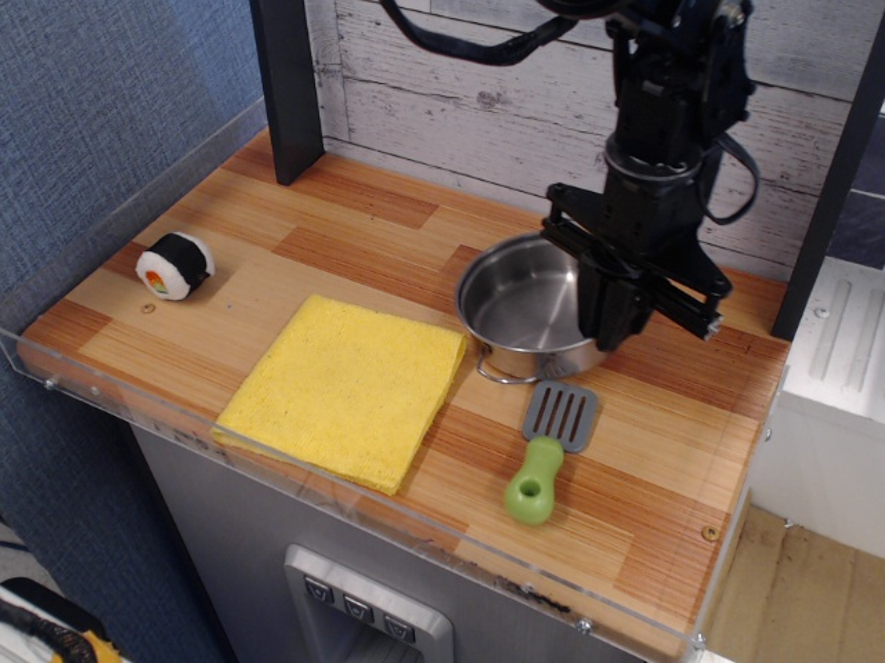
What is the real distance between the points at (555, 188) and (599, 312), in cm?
6.6
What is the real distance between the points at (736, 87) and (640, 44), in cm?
4.2
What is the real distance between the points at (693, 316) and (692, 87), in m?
0.103
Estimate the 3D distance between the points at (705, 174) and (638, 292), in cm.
5.9
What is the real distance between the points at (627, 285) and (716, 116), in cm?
8.7
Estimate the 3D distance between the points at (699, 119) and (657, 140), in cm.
1.8
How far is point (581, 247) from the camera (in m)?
0.401
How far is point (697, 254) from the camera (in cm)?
37.6
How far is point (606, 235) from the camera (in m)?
0.384
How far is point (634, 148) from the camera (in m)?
0.347
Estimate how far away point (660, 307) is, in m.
0.388
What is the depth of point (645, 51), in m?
0.348
